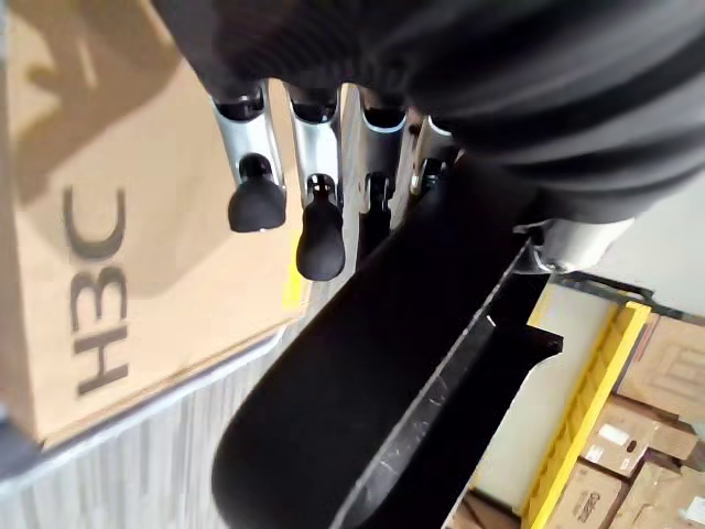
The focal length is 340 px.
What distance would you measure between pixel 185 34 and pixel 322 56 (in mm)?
35

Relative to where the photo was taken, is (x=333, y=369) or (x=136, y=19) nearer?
(x=333, y=369)

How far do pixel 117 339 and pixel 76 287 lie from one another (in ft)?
0.185

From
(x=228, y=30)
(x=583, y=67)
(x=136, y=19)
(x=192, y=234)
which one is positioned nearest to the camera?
(x=583, y=67)

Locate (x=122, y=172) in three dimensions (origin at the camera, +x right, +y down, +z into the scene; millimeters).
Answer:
(-166, -77, 243)

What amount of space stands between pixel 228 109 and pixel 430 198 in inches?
2.87

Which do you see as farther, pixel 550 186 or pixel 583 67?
pixel 550 186

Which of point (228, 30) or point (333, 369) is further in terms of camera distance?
point (333, 369)

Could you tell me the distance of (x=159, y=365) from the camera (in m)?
0.320

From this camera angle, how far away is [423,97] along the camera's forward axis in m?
0.063

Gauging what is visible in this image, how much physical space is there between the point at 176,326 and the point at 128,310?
2.00 inches

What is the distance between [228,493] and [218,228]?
28.1 centimetres

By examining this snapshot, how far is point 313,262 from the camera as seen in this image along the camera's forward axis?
125 mm

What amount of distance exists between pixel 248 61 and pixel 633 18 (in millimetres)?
69

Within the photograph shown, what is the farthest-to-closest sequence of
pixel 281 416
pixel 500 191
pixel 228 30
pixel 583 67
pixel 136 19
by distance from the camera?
pixel 136 19, pixel 500 191, pixel 281 416, pixel 228 30, pixel 583 67

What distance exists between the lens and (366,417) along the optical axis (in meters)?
0.088

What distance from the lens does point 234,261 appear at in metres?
0.358

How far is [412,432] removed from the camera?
0.830 ft

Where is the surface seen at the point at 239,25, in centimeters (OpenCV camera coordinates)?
(-2.3, -4.9, 6.6)

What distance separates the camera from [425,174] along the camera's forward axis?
154mm

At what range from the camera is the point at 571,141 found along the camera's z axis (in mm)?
58

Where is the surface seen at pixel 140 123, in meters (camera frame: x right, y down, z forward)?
(-0.153, -0.111, 0.241)

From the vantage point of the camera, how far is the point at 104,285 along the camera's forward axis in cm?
25.6
